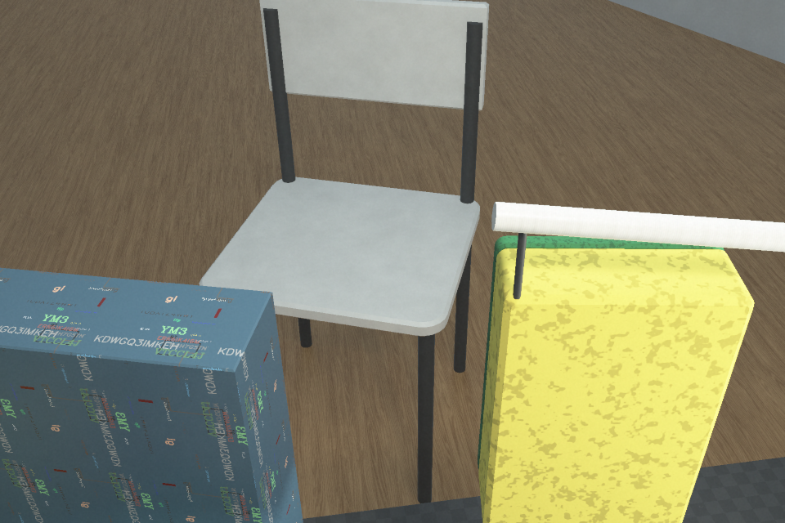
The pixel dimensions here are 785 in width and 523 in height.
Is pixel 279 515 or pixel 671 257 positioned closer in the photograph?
pixel 671 257

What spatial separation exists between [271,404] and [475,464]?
1.30 metres

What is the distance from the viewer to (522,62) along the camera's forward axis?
3.40 meters

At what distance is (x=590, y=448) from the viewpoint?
0.25 m

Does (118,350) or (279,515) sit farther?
(279,515)

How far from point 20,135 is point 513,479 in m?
3.03

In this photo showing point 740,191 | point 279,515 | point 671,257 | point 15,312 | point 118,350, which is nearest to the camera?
point 671,257

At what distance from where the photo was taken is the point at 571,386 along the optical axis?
0.781 feet

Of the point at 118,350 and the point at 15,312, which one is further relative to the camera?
the point at 15,312

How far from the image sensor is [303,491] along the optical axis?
1.55 m

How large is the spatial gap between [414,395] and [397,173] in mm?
1035

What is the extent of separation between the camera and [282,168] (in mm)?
1615

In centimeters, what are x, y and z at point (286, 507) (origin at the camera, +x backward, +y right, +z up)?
(-40.3, -5.5, -12.8)

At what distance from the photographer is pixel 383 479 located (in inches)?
61.75

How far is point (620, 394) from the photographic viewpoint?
0.24 metres

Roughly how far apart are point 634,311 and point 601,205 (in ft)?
7.47

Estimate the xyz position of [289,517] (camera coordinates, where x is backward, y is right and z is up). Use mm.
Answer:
(-410, -54, -135)

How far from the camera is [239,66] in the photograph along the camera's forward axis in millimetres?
3414

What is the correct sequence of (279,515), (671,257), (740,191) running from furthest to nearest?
(740,191) → (279,515) → (671,257)

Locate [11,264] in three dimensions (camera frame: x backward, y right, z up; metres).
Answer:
(-2.207, -1.079, -0.008)

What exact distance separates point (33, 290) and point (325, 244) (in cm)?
109.1

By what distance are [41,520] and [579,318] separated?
306 mm

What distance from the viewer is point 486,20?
1.35 metres
